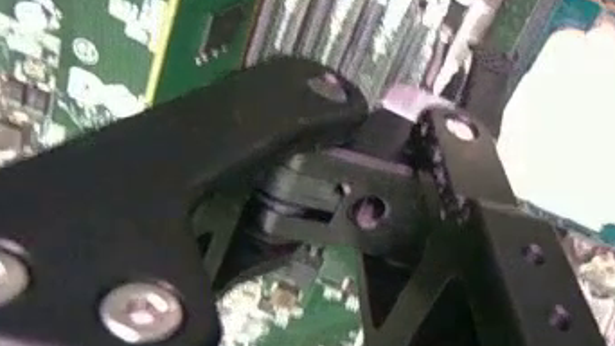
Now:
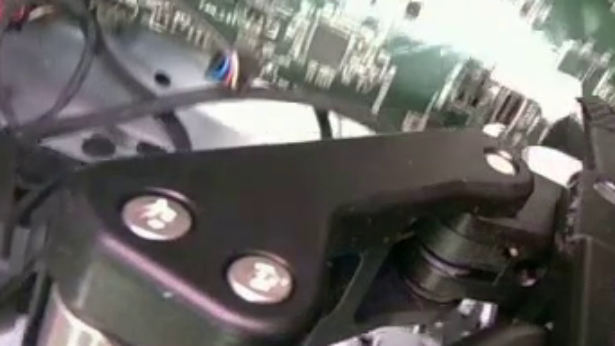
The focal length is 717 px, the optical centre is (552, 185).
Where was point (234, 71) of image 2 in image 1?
out of view
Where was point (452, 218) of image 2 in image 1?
on the gripper
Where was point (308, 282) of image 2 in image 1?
on the gripper
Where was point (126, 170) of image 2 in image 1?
on the gripper
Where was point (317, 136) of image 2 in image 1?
out of view
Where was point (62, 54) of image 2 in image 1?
out of view
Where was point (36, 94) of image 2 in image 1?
out of view
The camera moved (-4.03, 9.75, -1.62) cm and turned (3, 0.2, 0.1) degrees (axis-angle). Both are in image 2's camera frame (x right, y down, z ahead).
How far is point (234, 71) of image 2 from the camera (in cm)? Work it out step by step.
Same point in image 1: out of view, so can't triangulate
Depth by eye ≈ 20.9 cm
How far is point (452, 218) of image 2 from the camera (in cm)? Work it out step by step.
Same point in image 1: it moves with the camera, so can't triangulate
Depth by eye ≈ 10.8 cm
